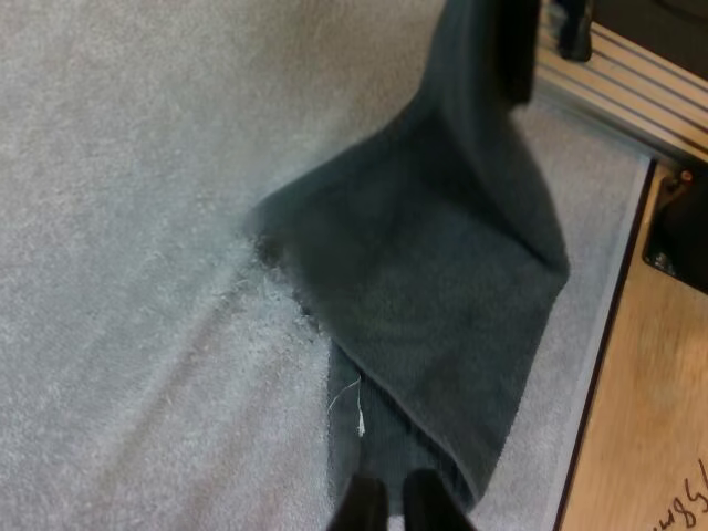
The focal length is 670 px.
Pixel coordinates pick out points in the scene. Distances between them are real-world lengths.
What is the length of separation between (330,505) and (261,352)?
0.075 m

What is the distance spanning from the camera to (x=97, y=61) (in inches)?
14.03

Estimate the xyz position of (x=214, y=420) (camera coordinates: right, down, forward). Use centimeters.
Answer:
(-6.8, 6.3, 29.7)

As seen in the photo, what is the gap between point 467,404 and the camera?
0.334 metres

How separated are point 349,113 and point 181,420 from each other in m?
0.196

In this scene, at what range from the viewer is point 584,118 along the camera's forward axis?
0.441m

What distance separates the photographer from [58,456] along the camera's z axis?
27.6cm

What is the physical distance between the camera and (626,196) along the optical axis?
0.419 metres

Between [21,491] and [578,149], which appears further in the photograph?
[578,149]

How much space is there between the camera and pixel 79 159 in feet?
1.085

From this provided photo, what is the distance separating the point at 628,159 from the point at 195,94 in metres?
0.269

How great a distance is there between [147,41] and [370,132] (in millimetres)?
131

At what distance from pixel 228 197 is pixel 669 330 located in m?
0.255

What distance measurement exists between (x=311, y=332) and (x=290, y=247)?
0.047 meters

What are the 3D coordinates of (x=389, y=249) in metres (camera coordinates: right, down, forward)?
(0.012, -0.015, 0.359)

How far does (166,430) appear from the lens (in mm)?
291

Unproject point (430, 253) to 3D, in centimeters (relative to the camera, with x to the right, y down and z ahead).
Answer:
(3.4, -1.3, 36.5)

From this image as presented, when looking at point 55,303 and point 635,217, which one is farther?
point 635,217

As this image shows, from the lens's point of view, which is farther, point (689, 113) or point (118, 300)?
point (689, 113)

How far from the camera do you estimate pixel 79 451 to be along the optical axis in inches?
10.97

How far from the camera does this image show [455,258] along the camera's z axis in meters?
0.368
